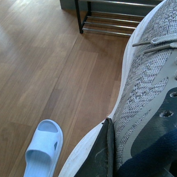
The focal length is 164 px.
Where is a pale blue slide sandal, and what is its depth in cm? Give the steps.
Pixel: (44, 151)
Endpoints: (27, 149), (58, 159)
Size in pixels = sqrt((58 - 27)^2 + (159 - 149)^2) = 33 px
Physical size: about 9.9 cm
Distance from the camera = focal length * physical size / size in pixels = 164 * 9.9 / 33 = 49.2 cm
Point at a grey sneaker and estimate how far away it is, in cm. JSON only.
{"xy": [160, 82], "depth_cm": 8.5}
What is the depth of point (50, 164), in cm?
50.0
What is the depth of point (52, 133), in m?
0.531
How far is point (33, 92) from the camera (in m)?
0.659
